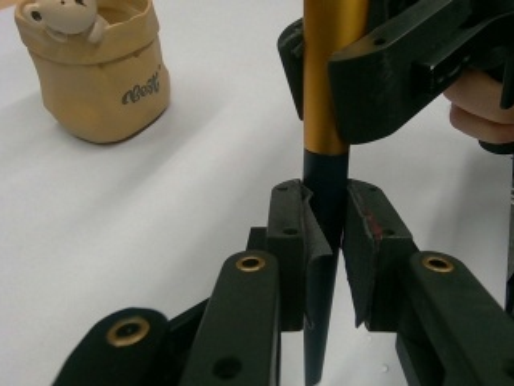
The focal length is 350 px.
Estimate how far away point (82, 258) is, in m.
0.19
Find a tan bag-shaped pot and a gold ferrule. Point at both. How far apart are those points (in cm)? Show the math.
Tan bag-shaped pot: at (103, 78), depth ≈ 21.0 cm
Gold ferrule: at (334, 18), depth ≈ 8.4 cm
Difference across the image ≈ 12.7 cm
Depth difference = 21.0 - 8.4 = 12.6 cm
Distance = √(difference across the image² + depth difference²) = √(12.7² + 12.6²) = 17.9 cm
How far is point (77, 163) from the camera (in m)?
0.23
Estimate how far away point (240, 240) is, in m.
0.21
